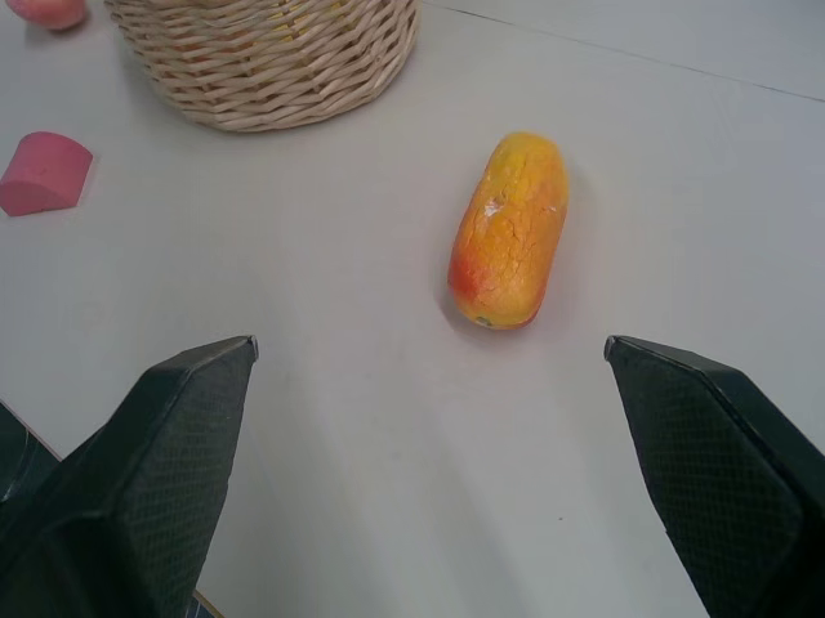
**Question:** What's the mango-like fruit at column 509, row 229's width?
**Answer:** 1.8 in

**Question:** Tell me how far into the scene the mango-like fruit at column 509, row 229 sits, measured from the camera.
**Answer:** 8.9 in

